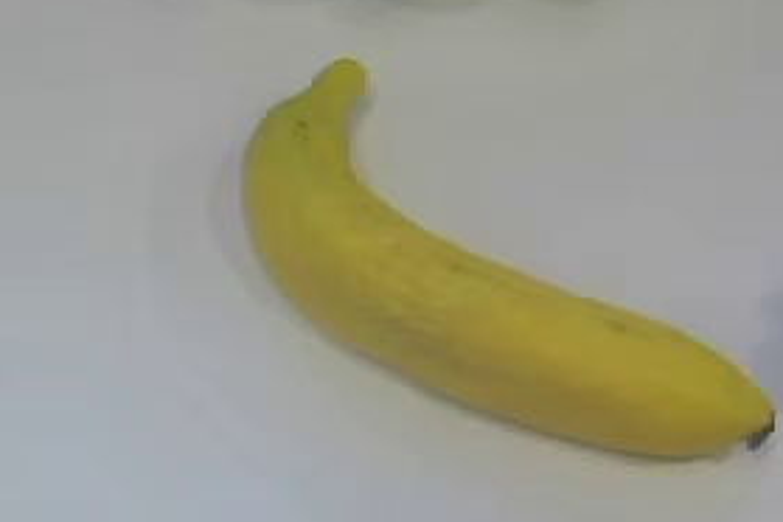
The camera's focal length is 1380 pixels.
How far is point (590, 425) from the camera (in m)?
0.391
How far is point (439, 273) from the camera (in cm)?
39.8
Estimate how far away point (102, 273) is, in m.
0.452
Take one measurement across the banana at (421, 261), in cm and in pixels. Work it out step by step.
Physical span ≈ 16.5 cm
Edges: (258, 130), (665, 456)
Span in pixels = √((665 − 258)² + (456 − 130)²) = 521 px
